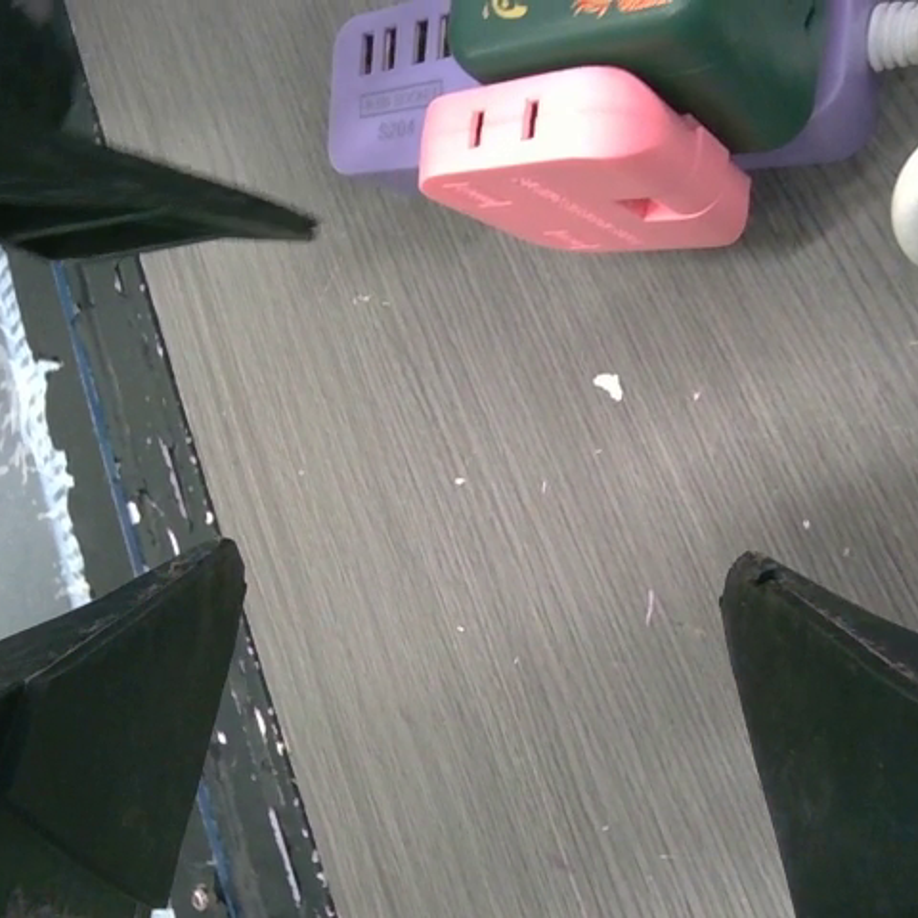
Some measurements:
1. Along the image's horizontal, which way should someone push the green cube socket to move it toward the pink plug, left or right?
left
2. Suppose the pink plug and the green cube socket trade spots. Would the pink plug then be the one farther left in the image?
no
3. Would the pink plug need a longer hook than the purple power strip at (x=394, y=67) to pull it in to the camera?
no
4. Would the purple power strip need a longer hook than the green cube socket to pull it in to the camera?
yes
